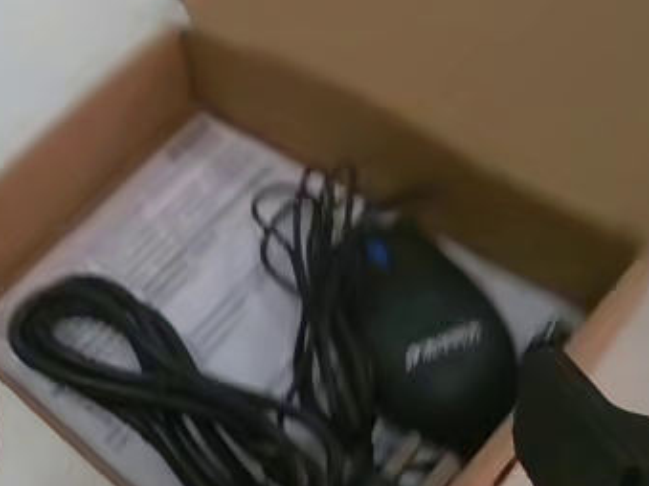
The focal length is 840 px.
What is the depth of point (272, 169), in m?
0.412
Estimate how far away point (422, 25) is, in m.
0.360
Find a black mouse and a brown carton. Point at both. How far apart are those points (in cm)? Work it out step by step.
Black mouse: at (425, 316), depth ~ 31.6 cm
Brown carton: at (582, 43), depth ~ 33.1 cm
Difference in the image plane ~ 12.8 cm
Depth difference = 33.1 - 31.6 = 1.5 cm
Straight-line distance = sqrt(difference in the image plane**2 + depth difference**2) = sqrt(12.8**2 + 1.5**2) = 12.9 cm
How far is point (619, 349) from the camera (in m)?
0.330
